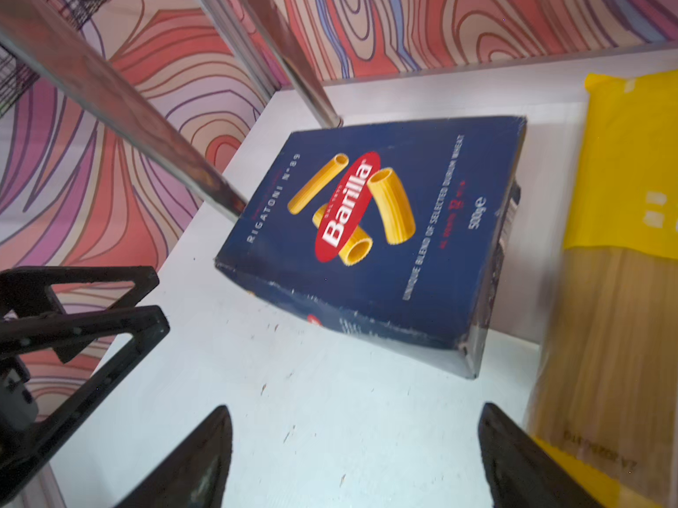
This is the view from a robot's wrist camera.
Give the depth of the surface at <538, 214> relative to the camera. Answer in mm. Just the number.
214
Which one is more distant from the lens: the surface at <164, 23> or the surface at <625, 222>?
surface at <164, 23>
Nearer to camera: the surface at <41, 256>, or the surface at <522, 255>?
surface at <522, 255>
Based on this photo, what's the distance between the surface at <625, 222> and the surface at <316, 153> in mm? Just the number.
214
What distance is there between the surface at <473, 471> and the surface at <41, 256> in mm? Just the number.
627
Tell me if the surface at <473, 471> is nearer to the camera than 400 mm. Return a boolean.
true
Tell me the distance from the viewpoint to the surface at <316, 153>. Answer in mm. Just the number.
253
